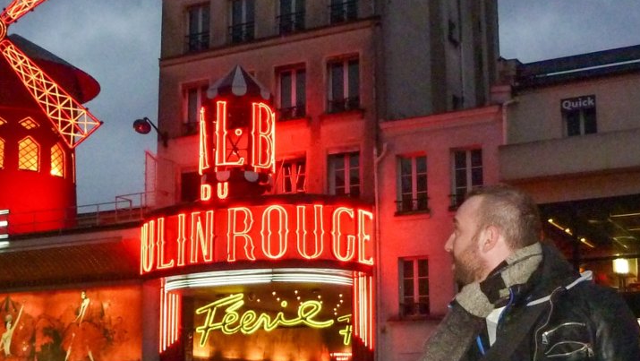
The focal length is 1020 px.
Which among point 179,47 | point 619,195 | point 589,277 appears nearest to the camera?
point 589,277

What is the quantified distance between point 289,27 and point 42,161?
8.88 meters

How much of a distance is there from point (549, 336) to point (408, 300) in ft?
66.2

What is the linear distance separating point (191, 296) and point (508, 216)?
71.5 feet

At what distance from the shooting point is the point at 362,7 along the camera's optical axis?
24797mm

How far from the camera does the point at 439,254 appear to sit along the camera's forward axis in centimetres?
2222

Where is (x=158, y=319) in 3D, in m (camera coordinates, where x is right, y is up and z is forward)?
(-3.87, -3.33, 24.08)

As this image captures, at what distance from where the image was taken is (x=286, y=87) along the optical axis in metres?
25.3

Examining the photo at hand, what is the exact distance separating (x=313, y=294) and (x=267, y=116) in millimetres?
4428

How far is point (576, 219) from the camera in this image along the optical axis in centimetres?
2144

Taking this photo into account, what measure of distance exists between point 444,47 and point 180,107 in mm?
7151

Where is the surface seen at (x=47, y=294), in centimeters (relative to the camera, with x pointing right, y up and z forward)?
(-722, -300, 2646)

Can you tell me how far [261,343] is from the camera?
86.7 ft

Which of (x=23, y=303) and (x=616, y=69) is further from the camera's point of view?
(x=23, y=303)

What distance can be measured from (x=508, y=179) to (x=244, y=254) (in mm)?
5814

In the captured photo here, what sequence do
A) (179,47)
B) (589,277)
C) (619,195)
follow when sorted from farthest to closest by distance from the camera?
(179,47)
(619,195)
(589,277)

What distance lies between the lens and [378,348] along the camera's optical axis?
22372mm

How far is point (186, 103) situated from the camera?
26318 mm

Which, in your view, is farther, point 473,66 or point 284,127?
point 473,66

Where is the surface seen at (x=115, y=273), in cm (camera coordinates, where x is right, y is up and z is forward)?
(-520, -235, 2543)

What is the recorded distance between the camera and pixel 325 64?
24.8m

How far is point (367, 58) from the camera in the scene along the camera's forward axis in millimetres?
24303

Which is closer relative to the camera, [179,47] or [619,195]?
[619,195]
